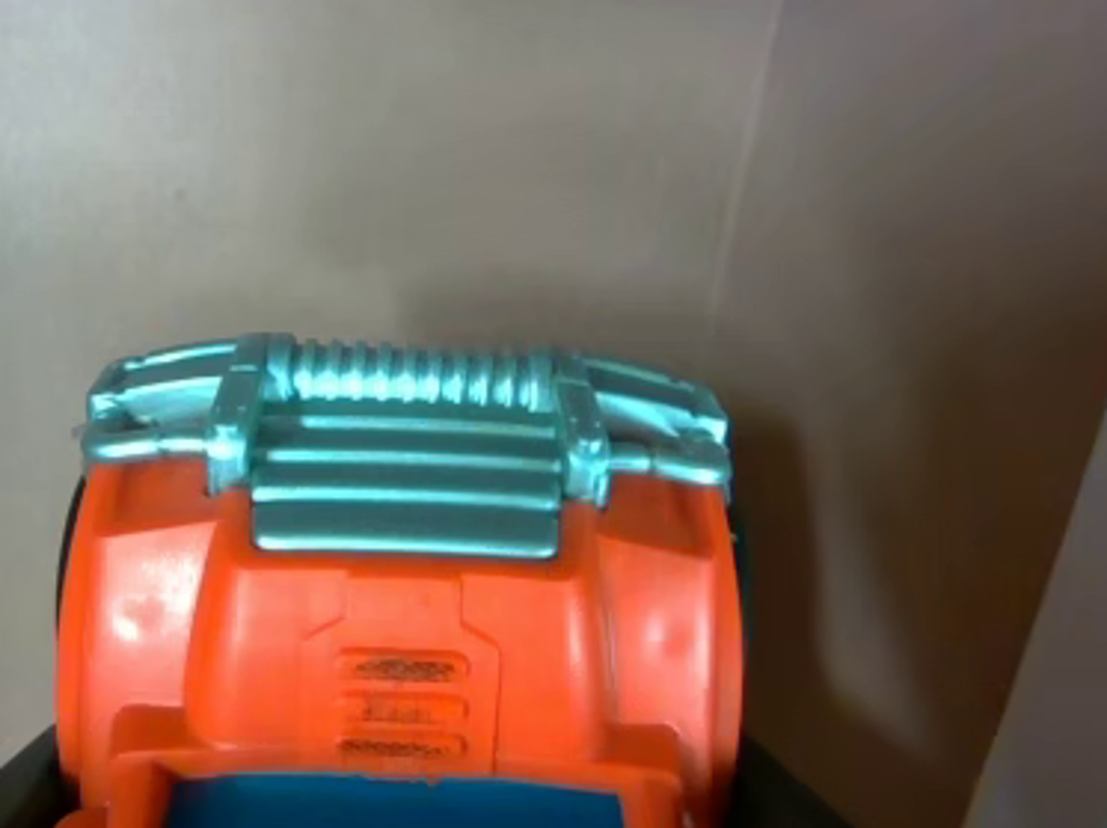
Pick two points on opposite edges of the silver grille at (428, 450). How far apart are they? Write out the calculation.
Real size: about 5.4 cm
Endpoints: (87, 433), (727, 466)
Size in pixels = sqrt((727 - 87)^2 + (466 - 433)^2) = 641 px
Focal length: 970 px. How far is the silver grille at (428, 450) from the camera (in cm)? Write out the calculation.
Distance = focal length * real size / size in pixels = 970 * 5.4 / 641 = 8.2 cm
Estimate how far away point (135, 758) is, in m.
0.074
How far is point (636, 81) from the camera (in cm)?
14.7
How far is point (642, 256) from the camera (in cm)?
15.5
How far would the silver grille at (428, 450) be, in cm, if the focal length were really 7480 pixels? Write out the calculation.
Distance = focal length * real size / size in pixels = 7480 * 5.4 / 641 = 63.0 cm
